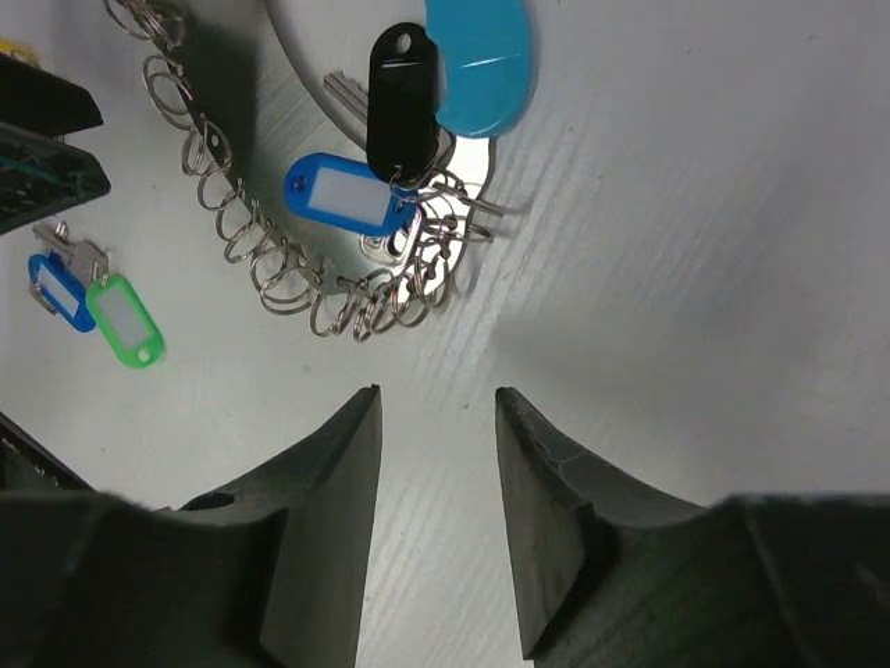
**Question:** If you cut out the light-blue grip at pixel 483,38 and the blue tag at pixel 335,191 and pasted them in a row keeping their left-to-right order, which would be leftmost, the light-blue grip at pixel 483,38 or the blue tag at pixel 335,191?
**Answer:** the blue tag

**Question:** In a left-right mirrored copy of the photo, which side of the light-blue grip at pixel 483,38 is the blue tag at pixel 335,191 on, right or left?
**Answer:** right

